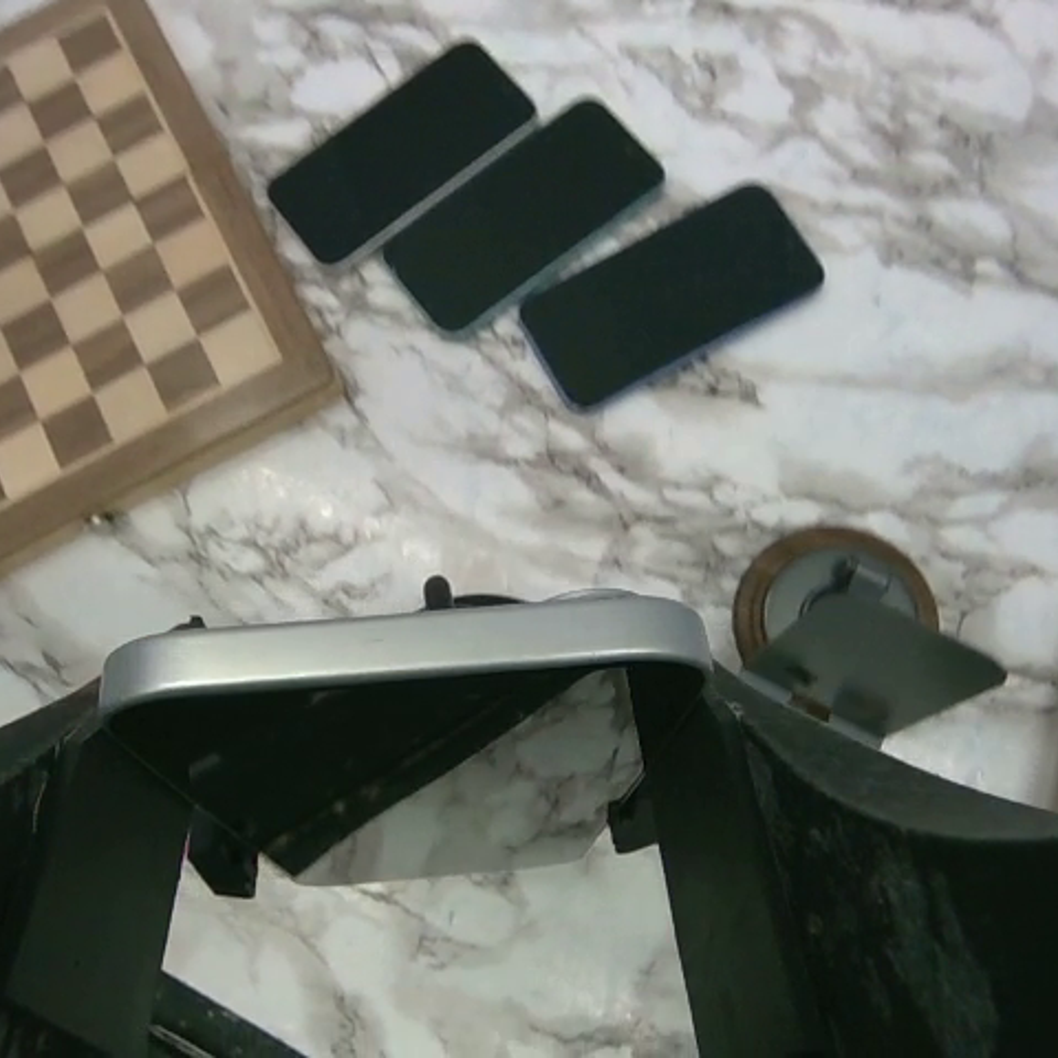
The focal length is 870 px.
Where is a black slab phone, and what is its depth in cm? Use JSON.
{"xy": [622, 320], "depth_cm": 44.2}
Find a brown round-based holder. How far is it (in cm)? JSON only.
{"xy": [823, 545], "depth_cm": 41.1}
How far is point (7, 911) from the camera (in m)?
0.08
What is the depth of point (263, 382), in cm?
43.4
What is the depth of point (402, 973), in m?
0.40
